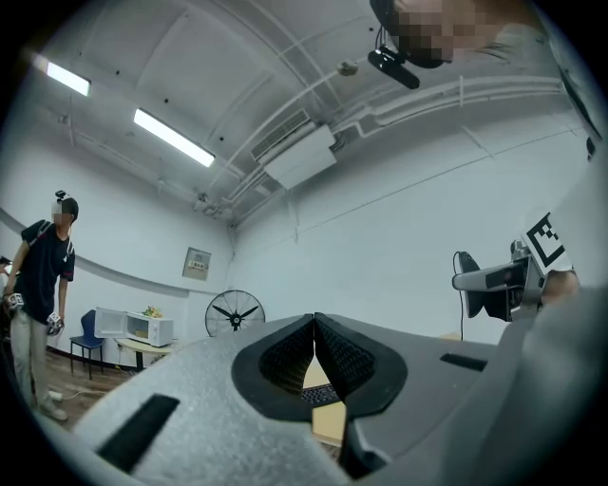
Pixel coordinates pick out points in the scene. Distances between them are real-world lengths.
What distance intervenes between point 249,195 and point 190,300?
2.16 m

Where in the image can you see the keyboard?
(319, 394)

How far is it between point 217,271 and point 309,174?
2.36 metres

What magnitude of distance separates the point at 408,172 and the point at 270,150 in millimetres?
1610

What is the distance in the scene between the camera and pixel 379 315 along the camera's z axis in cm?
105.7

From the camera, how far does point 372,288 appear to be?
1.17 meters

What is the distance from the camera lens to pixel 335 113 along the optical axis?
138.5 cm

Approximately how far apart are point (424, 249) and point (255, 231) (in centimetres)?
251.6

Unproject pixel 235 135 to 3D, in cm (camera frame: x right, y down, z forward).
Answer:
(-104.7, -156.9, 166.5)

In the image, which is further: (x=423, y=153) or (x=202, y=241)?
(x=202, y=241)

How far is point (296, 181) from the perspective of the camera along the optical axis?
1936 mm

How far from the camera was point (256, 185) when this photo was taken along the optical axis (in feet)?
7.29

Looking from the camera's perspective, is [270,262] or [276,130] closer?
[276,130]

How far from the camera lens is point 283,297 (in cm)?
169.8

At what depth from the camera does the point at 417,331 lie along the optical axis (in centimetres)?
83.9

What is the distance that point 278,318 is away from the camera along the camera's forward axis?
5.366 ft

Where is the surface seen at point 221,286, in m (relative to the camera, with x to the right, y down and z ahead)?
(-1.609, 0.814, 2.413)

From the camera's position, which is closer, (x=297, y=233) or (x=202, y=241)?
(x=297, y=233)
